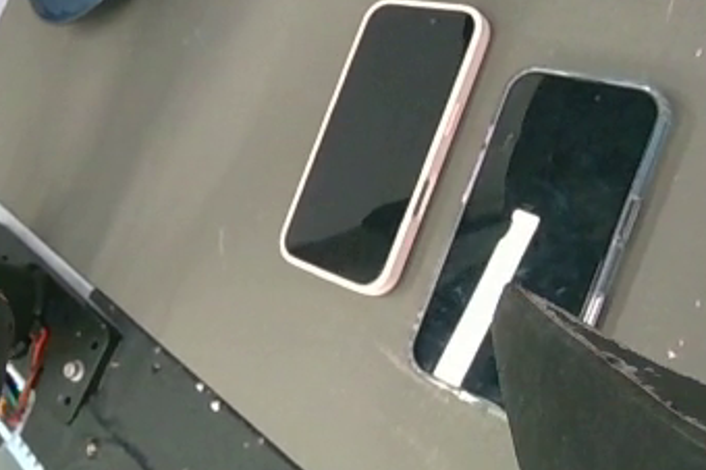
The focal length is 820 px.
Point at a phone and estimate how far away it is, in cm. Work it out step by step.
Location: (412, 65)
Edges: (330, 279), (436, 2)
Size in pixels = sqrt((436 - 330)**2 + (279 - 2)**2) = 297 px
Real size ~ 15.2 cm
Distance from the camera = focal length * real size / size in pixels = 820 * 15.2 / 297 = 42.0 cm
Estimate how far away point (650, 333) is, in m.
0.32
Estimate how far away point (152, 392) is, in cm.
48.7
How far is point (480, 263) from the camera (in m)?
0.36
